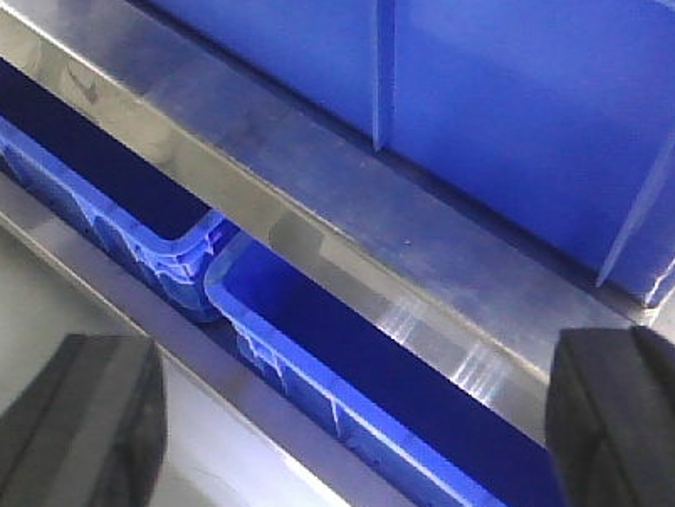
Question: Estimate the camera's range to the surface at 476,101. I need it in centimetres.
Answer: 27.7

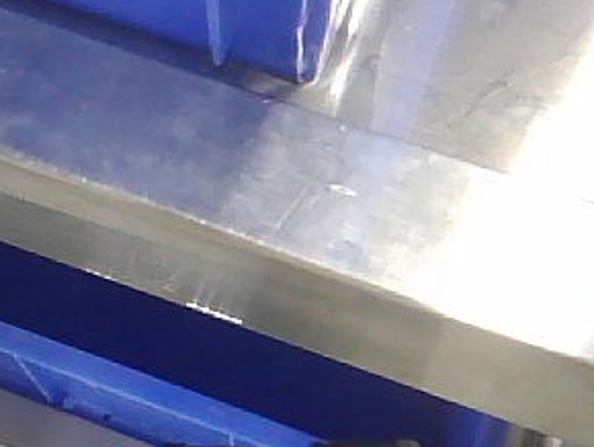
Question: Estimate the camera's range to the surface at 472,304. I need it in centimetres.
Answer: 21.6

